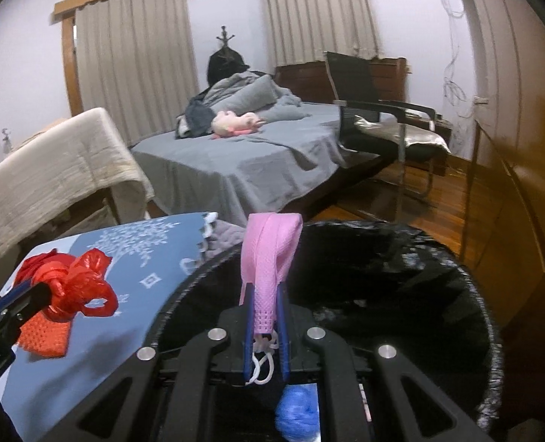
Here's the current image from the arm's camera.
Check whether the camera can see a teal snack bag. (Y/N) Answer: N.
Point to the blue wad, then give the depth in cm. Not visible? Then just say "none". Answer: [297, 414], 20.1 cm
